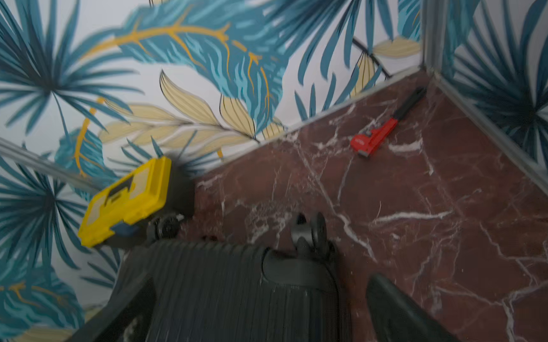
Operator: Not the pixel distance, the real one: how far is the surface at (227, 269) from the surface at (370, 271)? Answer in a sentence.
Robot: The segment joining the surface at (227, 269) and the surface at (370, 271) has a length of 27.7 centimeters.
Operator: What's the distance from my viewpoint to the surface at (227, 269)? Answer in a sentence.
Robot: The distance from the camera to the surface at (227, 269) comes out to 29.9 centimeters.
Operator: Depth reading at the surface at (149, 312)? Answer in a sentence.
Robot: The depth of the surface at (149, 312) is 9.1 centimeters.
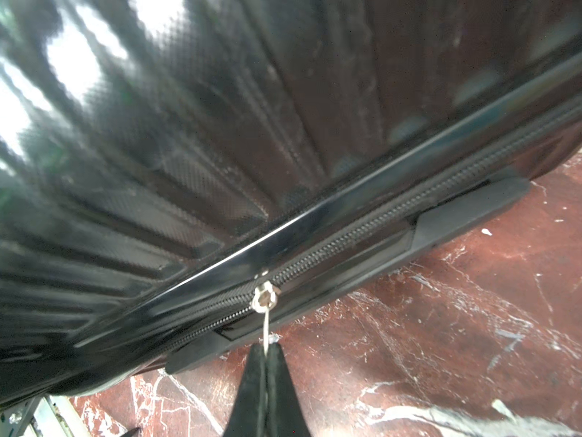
Operator: Not the pixel distance, the real one: how far is the surface at (209, 398) from the surface at (379, 404)? Answer in a sentence.
Robot: The segment joining the surface at (209, 398) and the surface at (379, 404) has a length of 14.4 centimeters.
Operator: What's the distance from my viewpoint to the surface at (272, 338)? Answer in a sentence.
Robot: The distance from the camera to the surface at (272, 338) comes out to 21.5 centimeters.
Operator: Depth reading at the surface at (446, 266)? Answer in a sentence.
Robot: The depth of the surface at (446, 266) is 19.2 centimeters.
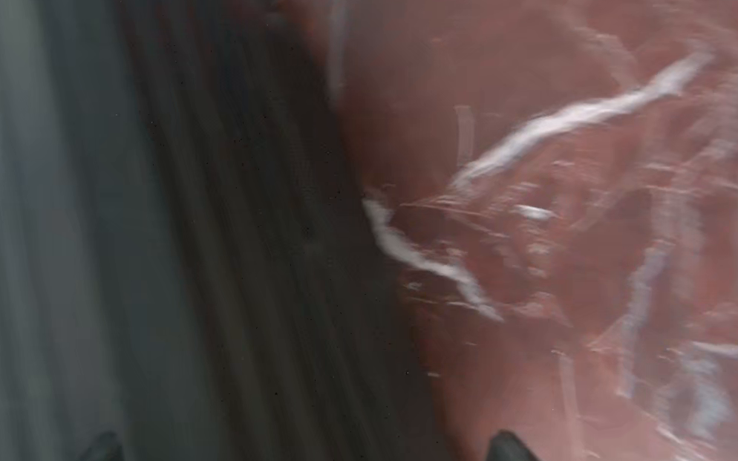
Operator: Not the pixel distance, the real one: how far is the surface at (704, 195) from the surface at (535, 15)? Answer in a sentence.
Robot: The segment joining the surface at (704, 195) and the surface at (535, 15) has a length of 10.3 centimeters.
Operator: What's the distance from my viewpoint to the surface at (535, 15)? Answer in a sentence.
Robot: The distance from the camera to the surface at (535, 15) comes out to 24.6 centimeters.
Operator: Depth reading at the surface at (704, 195)? Answer in a sentence.
Robot: The depth of the surface at (704, 195) is 22.9 centimeters.
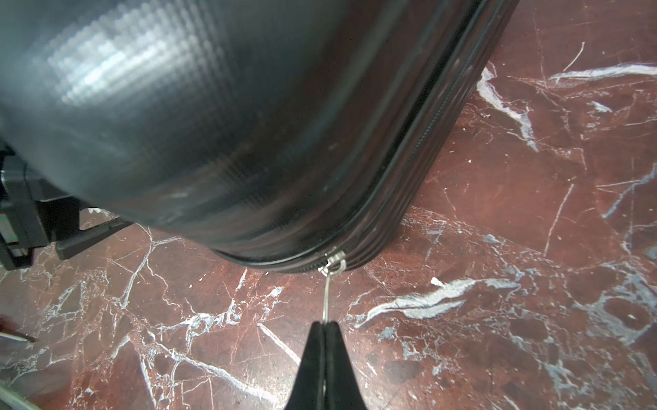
Operator: Not the pixel distance, the real one: how far is the surface at (209, 261) from the surface at (73, 306)? Answer in a sentence.
Robot: The segment joining the surface at (209, 261) and the surface at (73, 306) has a length of 24.1 centimeters.
Operator: What's the distance from my viewpoint to the surface at (56, 346)? Answer in a sentence.
Robot: The distance from the camera to the surface at (56, 346) comes out to 31.5 centimeters.
Operator: Depth reading at the surface at (490, 161)? Answer in a sentence.
Robot: The depth of the surface at (490, 161) is 21.0 centimeters.
